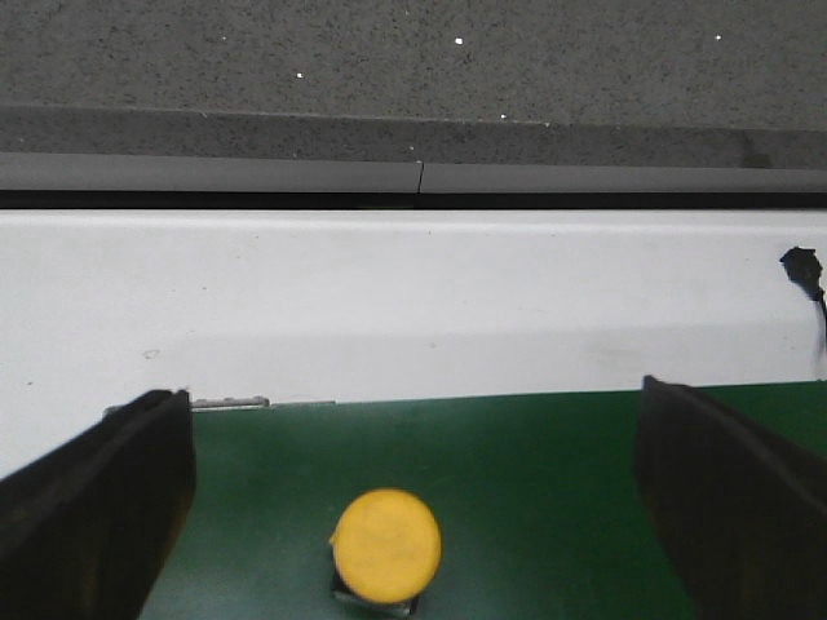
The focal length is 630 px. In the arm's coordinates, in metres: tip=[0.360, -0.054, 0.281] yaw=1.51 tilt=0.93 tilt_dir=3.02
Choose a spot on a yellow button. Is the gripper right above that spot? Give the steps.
Yellow button: at (385, 541)
Where the gripper would land: (372, 570)
Offset right in the picture ≈ 0.003 m
Offset up in the picture ≈ 0.009 m
Picture right, in the arm's axes = (cos(yaw), sin(yaw)) = (cos(1.51), sin(1.51)) = (0.061, 0.998)
Picture up, in the arm's axes = (-sin(yaw), cos(yaw)) = (-0.998, 0.061)
Move = offset right × picture right + offset up × picture up = 0.003 × (0.061, 0.998) + 0.009 × (-0.998, 0.061) = (-0.009, 0.004) m
Target = tip + move = (0.360, -0.054) + (-0.009, 0.004) = (0.351, -0.050) m
Distance to move = √((-0.009)² + 0.004²) = 0.010 m
Lined up (within 0.02 m)? 0.010 < 0.02, so yes
